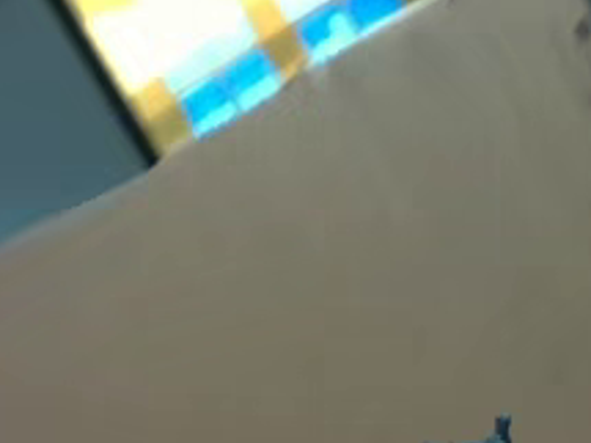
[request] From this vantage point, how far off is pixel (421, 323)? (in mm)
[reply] 800 mm
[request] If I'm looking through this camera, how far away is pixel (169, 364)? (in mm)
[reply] 938 mm
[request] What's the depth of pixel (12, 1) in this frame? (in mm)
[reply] 3183 mm
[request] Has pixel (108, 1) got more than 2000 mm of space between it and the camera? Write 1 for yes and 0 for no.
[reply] 1
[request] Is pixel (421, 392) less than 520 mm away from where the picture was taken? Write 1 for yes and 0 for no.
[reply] 0
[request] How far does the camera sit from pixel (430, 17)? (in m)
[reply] 0.719 m
